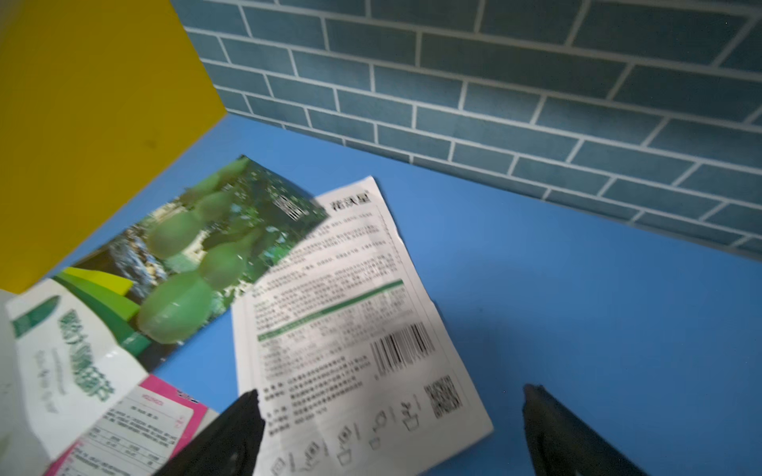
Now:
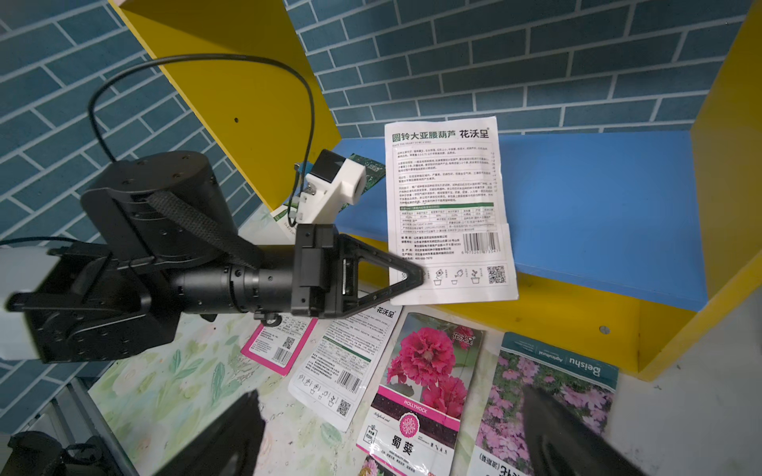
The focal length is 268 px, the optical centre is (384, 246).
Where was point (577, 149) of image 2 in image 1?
[686, 282]
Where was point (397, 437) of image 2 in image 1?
out of view
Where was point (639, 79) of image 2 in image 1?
[695, 134]
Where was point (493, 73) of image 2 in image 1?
[505, 60]
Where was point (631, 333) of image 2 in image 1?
out of view
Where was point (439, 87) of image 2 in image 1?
[414, 56]
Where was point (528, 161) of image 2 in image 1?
[609, 291]
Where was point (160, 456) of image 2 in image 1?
out of view
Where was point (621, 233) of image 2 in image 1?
out of view
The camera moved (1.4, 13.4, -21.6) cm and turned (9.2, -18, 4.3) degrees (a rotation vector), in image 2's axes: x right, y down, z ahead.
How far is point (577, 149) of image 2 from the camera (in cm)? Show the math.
Same point in image 1: (686, 282)
Lens distortion: small
Without the rotation = (686, 282) rotated by (-9.2, 18, -4.3) degrees = (1030, 324)
Parallax in x = 1030 − 577 = 453 px
Pixels from centre = 1030 − 384 = 646 px
Depth = (focal length × move right − pixels from centre × move ahead) / parallax = (268 × 1.4 − 646 × (-21.6)) / 453 = (375.2 − (-13953.6)) / 453 = 14328.8 / 453 = 31.6 cm
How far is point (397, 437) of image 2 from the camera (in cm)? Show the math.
Same point in image 1: out of view, so can't triangulate
Depth ≈ 31.5 cm
